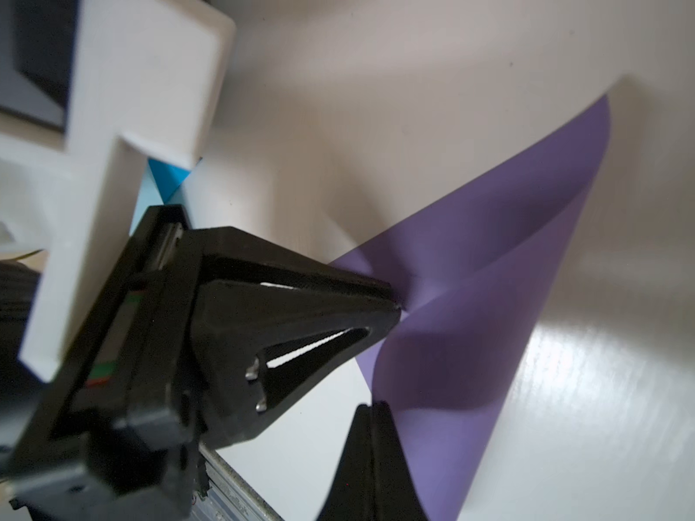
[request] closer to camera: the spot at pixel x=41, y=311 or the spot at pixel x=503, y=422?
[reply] The spot at pixel x=41, y=311.
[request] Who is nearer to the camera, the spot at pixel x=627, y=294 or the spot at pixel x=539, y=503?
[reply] The spot at pixel x=627, y=294.
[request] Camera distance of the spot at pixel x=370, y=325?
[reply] 4.9 in.
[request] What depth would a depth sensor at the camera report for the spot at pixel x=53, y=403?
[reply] 2.7 in.
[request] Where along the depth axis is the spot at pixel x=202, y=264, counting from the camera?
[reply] 4.1 in.
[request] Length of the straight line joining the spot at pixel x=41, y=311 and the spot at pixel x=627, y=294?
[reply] 6.2 in.
